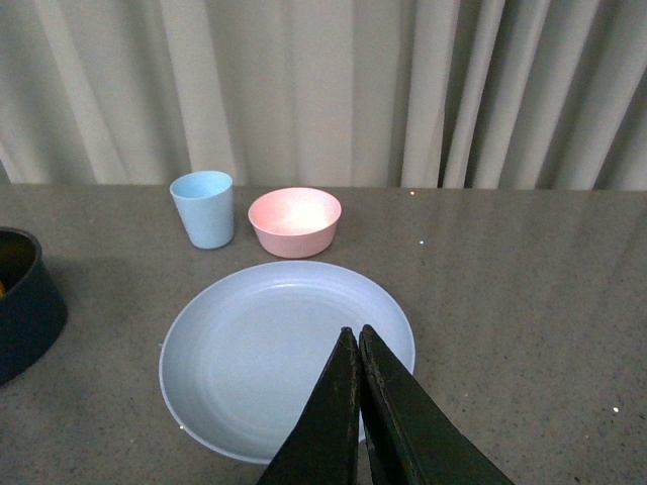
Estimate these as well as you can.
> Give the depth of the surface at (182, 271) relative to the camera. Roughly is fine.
50 cm.
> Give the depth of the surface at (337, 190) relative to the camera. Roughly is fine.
68 cm.
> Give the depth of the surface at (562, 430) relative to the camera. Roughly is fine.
32 cm.
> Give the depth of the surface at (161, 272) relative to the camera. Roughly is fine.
50 cm.
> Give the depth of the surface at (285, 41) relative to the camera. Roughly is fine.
56 cm.
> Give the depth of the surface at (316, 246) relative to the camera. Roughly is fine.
51 cm.
